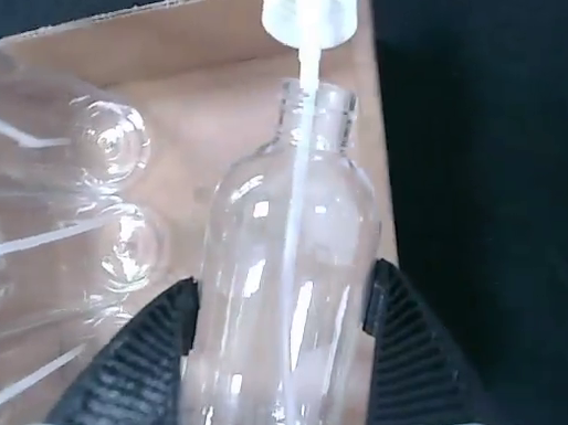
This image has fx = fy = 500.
Query: Can you tell how far the surface at 521,27 is from the camera? Round it.
Result: about 17 centimetres
Query: Given the surface at 517,356 and the surface at 95,416, return the one farther from the camera.
Result: the surface at 517,356
Query: Compute the depth of the surface at 385,285 in camera coordinates. Round it.
Result: about 12 centimetres
Query: Could you tell me how far apart the surface at 122,309 and the surface at 517,356 really are? Round it.
Result: about 15 centimetres
Query: From where the camera stands, is the surface at 567,171 or the surface at 122,309 closer?
Result: the surface at 567,171
Query: Please determine how far apart the surface at 385,285 and the surface at 455,78 are. Round it.
Result: about 9 centimetres
Query: What distance separates the surface at 567,171 from the surface at 521,27? Round it.
Result: about 5 centimetres
Query: Estimate depth: the surface at 455,78. Round it.
Result: about 18 centimetres
